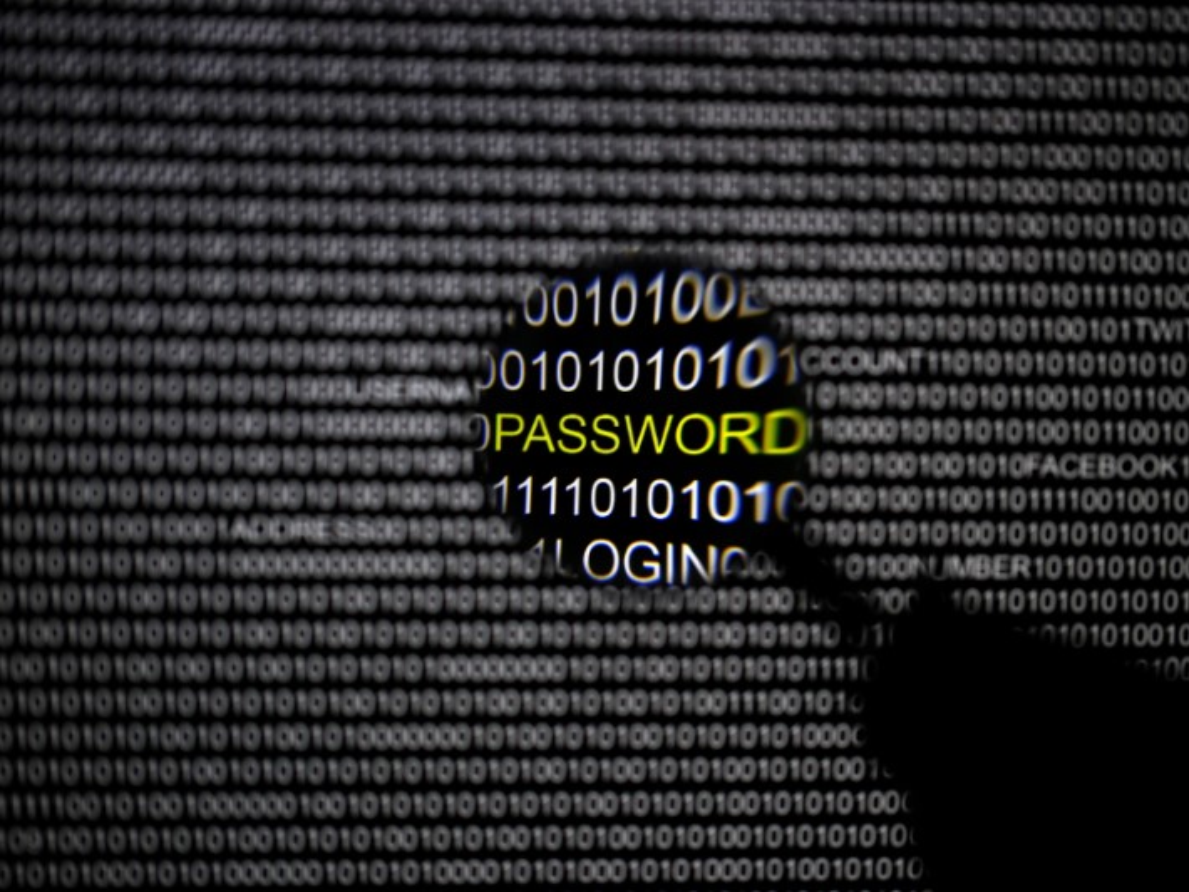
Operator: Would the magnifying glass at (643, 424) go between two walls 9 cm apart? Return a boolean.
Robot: True
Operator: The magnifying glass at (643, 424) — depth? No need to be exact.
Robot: 16 cm
